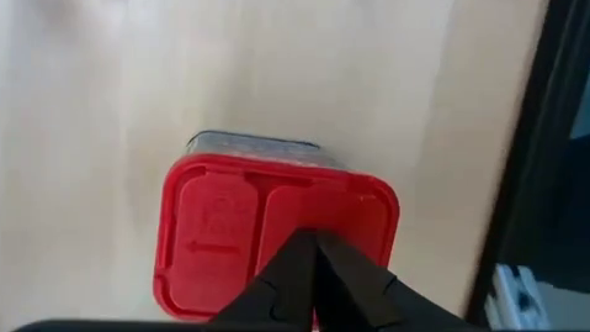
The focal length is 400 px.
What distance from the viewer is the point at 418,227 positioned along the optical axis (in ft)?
0.65

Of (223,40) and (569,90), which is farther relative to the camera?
(569,90)

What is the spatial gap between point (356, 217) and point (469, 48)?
11.8cm

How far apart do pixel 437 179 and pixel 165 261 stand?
0.14 metres

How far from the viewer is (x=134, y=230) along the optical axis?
0.574ft

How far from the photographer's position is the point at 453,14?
0.18 metres

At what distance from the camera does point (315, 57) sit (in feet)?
0.57

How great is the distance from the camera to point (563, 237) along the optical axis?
210 millimetres

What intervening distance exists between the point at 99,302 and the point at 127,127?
8.5 centimetres

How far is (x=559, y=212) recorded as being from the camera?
8.12 inches

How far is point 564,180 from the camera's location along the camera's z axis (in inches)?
7.98

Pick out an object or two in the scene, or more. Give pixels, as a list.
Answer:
- red spice tin (276, 243)

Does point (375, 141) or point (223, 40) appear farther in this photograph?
point (375, 141)

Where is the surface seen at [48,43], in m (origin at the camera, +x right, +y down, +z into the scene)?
(-0.100, -0.049, 0.153)

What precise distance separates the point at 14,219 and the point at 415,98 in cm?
18.7

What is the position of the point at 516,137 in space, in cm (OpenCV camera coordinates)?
(10.4, -1.3, 19.6)

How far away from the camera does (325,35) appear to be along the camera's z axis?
171 mm
